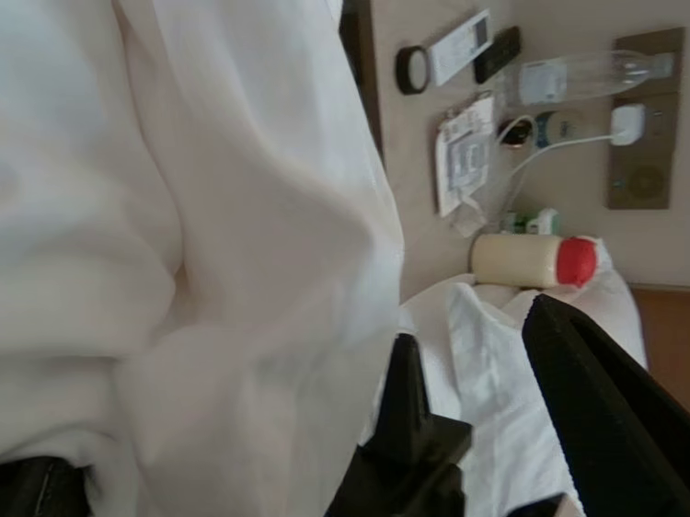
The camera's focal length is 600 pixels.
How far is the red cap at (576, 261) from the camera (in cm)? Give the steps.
Physical size ≈ 7.2 cm
Edge pixels: (575, 285), (578, 237)
Apparent size = √((578 - 575)² + (285 - 237)²) = 48 px
Distance = focal length × physical size / apparent size = 600 × 7.2 / 48 = 90.0 cm
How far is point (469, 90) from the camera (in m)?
0.88
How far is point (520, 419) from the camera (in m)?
0.79
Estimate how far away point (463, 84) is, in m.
0.86
